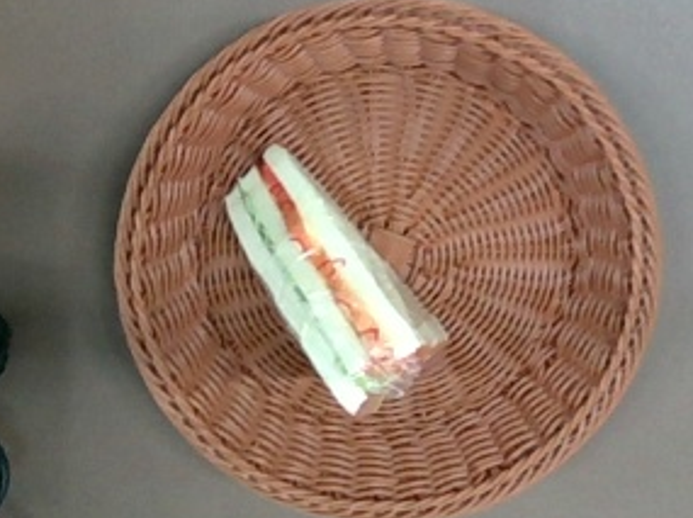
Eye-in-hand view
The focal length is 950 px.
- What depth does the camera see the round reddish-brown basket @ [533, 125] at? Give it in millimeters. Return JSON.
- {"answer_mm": 524}
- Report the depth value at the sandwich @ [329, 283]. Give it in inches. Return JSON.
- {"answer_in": 18}
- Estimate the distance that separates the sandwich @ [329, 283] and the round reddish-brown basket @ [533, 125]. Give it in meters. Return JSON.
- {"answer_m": 0.15}
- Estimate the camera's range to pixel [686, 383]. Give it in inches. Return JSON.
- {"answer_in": 23}
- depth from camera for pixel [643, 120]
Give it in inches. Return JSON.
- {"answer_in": 21}
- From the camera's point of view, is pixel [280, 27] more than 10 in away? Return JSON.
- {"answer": true}
